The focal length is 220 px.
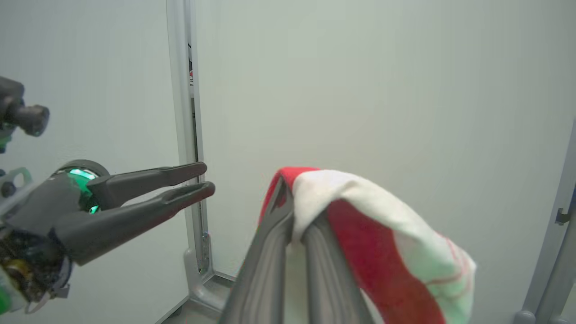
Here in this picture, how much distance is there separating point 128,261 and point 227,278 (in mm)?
399

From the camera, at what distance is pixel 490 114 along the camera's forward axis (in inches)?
18.05

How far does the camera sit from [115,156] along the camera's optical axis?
0.490 meters

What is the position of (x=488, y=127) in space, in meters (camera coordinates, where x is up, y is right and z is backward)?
(0.073, 0.437, -0.464)

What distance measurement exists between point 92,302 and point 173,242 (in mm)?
224

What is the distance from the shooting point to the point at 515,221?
0.471 m

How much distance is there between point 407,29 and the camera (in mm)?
476

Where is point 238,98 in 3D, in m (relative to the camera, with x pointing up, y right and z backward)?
(0.191, -0.152, -0.672)

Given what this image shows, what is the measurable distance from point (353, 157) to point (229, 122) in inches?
15.62

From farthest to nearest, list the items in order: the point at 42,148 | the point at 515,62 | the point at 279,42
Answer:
1. the point at 279,42
2. the point at 515,62
3. the point at 42,148

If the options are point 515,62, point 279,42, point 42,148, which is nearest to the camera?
point 42,148

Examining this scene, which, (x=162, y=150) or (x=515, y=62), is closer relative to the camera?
(x=515, y=62)

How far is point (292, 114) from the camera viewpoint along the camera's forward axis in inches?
24.38

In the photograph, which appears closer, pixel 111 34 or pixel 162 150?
pixel 111 34

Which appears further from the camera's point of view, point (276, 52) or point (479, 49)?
point (276, 52)

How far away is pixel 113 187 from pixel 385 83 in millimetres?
548

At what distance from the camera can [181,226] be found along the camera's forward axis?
2.247 ft

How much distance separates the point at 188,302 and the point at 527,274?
3.319 feet

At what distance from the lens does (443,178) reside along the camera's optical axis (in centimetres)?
51.6

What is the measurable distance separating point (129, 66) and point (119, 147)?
0.613 ft

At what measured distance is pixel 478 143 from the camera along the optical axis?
18.80 inches

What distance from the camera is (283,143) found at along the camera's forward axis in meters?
0.651

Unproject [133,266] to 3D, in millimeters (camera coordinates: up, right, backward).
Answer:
(-273, -399, -554)
